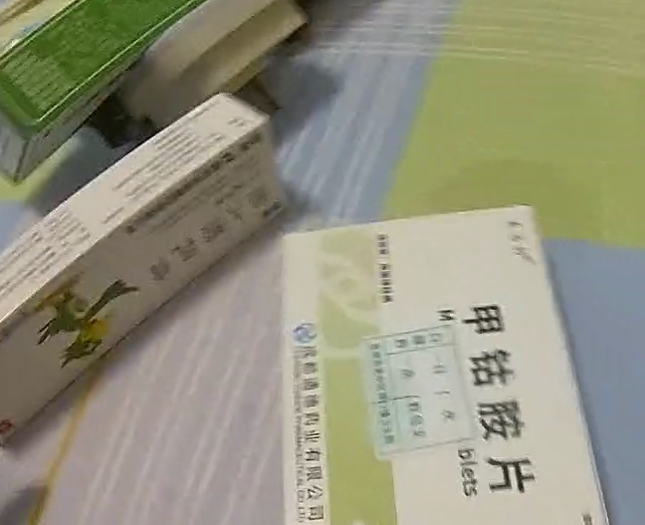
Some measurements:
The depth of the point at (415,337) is 7.0 inches.
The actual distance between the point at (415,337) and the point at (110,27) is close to 5.9 inches.
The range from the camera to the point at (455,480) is 6.0 inches.
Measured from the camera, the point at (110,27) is 9.3 inches away.
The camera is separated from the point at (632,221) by 8.8 inches.
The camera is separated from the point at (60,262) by 8.0 inches.
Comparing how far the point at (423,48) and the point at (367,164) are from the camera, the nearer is the point at (367,164).
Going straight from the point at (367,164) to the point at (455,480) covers 5.3 inches.
